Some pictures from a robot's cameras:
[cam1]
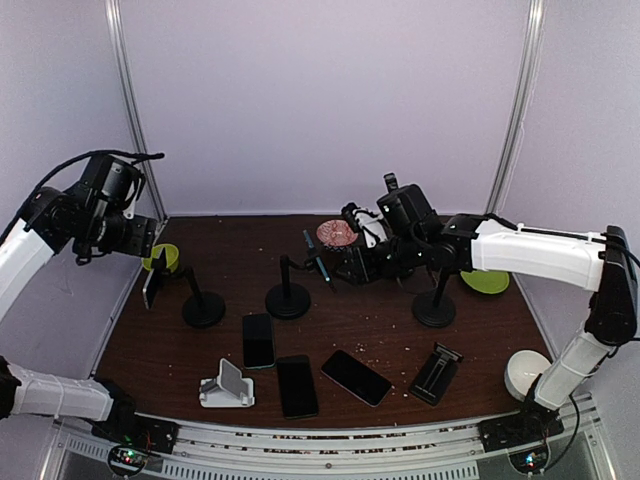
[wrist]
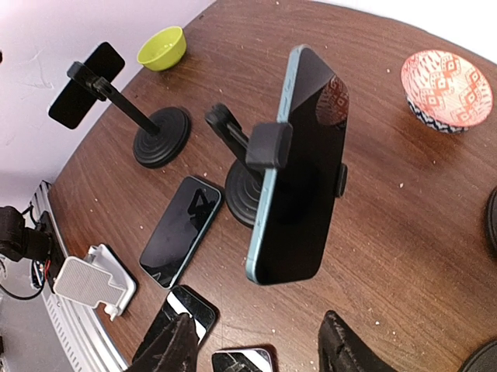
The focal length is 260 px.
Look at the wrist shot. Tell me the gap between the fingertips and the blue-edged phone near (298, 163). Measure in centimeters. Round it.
9
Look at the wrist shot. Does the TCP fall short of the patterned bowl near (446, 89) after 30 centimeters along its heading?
Nope
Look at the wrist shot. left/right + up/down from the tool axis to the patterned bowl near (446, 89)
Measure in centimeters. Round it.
25 to the right, then 9 up
